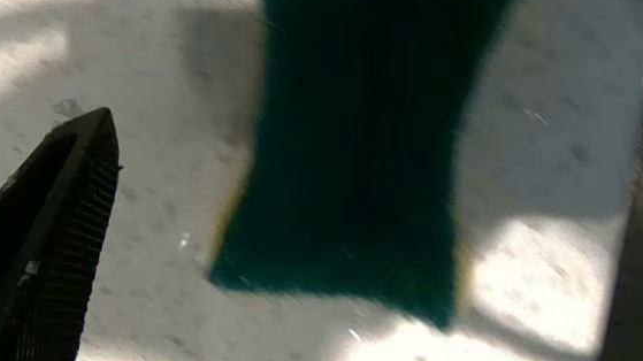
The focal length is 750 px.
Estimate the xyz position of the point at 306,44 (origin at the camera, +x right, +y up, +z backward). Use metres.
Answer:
(-0.003, 0.026, -0.141)

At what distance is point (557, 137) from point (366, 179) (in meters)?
0.043

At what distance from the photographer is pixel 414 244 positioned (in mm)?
157

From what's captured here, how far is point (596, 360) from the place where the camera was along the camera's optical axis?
18.1 centimetres

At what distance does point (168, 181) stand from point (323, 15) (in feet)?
0.186

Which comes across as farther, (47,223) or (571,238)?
(571,238)

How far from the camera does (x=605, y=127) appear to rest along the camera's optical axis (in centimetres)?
15.7

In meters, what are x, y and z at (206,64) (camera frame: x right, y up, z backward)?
(-0.025, 0.025, -0.159)

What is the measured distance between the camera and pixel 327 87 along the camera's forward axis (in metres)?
0.144

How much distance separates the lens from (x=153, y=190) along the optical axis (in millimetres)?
172

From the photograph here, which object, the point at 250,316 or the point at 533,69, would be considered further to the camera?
the point at 250,316

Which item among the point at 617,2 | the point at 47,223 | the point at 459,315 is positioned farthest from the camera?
the point at 459,315

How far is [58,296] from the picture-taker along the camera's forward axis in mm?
99

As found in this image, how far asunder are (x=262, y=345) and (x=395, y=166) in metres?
0.065

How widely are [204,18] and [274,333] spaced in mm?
79

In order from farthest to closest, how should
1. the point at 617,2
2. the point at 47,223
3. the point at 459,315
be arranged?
the point at 459,315, the point at 617,2, the point at 47,223

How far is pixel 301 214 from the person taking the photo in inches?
6.06

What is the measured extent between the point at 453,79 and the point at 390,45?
0.014 metres

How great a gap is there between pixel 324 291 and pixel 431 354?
0.128ft

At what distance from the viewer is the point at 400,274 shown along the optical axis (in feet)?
0.525

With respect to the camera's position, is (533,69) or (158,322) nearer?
(533,69)

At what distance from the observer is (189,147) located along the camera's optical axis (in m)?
0.167

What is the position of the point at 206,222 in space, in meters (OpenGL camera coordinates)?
(-0.027, -0.010, -0.175)
